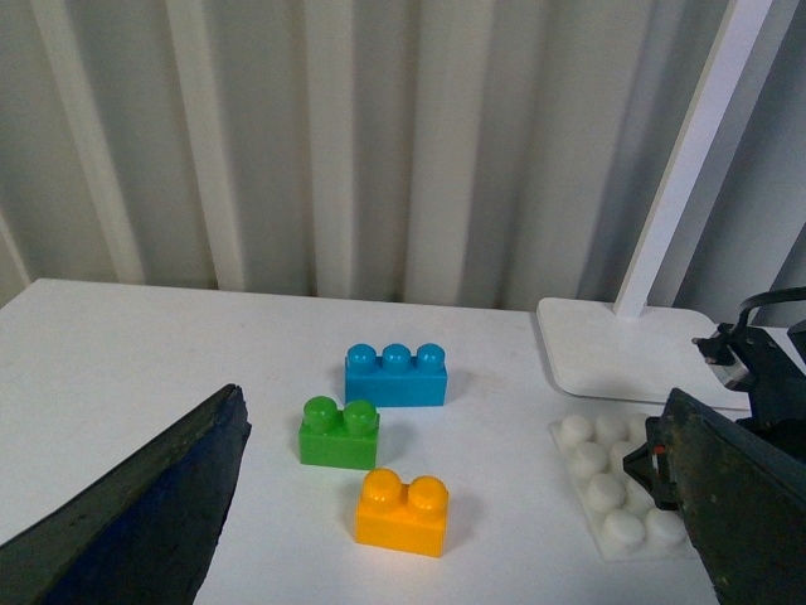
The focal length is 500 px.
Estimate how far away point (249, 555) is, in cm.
35.9
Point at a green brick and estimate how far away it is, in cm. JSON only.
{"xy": [338, 435], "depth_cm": 40.6}
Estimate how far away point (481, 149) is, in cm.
59.2
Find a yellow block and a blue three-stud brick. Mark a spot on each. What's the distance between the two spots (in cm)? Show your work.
Yellow block: at (404, 509), depth ≈ 35.3 cm
Blue three-stud brick: at (397, 376), depth ≈ 47.1 cm
Gap across the image ≈ 7.9 cm
Depth gap = 47.1 - 35.3 = 11.8 cm
Straight-line distance = √(gap across the image² + depth gap²) = √(7.9² + 11.8²) = 14.2 cm
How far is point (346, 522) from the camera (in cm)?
38.6
